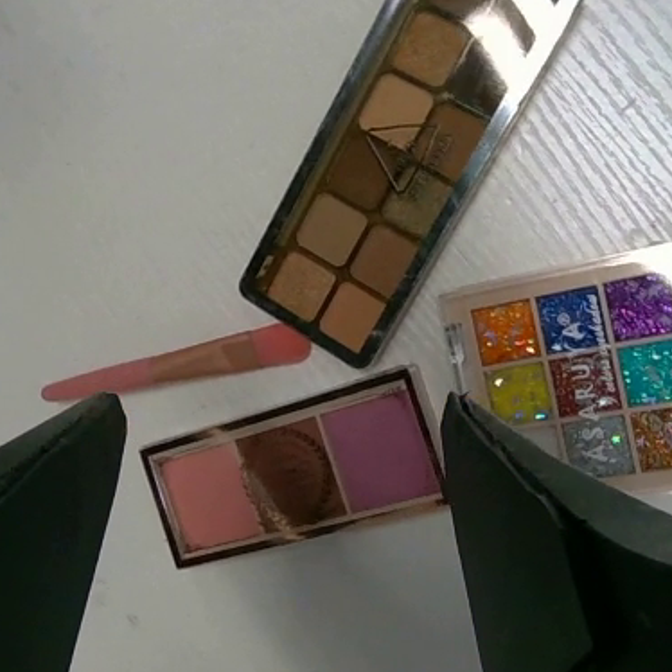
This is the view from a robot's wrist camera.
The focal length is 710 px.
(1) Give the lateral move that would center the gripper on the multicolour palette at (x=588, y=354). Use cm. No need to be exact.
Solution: 9 cm to the right to line up with the multicolour palette at (x=588, y=354).
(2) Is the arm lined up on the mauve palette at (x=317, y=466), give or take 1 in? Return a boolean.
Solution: False
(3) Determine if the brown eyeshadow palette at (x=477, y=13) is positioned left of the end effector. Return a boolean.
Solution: False
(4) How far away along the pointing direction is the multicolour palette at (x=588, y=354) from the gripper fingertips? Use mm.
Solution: The multicolour palette at (x=588, y=354): 43 mm.
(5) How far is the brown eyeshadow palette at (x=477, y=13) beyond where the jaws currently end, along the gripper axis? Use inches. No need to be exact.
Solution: Approximately 5 in.
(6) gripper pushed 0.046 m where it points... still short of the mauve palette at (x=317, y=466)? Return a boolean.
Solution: False
